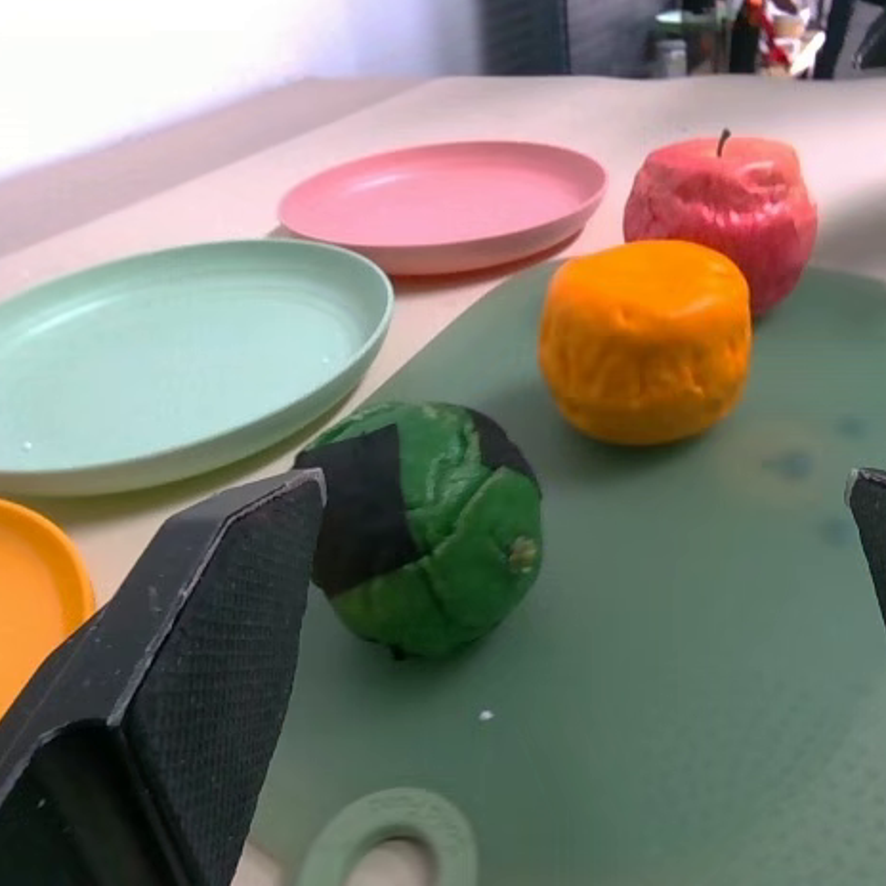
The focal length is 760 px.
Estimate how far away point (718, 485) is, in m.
0.234
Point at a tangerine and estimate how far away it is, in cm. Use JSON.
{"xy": [644, 338], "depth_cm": 21.4}
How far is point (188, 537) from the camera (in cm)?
7.3
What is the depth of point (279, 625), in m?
0.084
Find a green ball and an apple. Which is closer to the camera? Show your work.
Green ball: pixel (424, 527), depth ≈ 15.6 cm
Apple: pixel (722, 214), depth ≈ 27.7 cm
Depths: 15.6 < 27.7
Closer to the camera: green ball
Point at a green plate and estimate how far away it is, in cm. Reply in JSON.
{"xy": [136, 363], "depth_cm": 32.6}
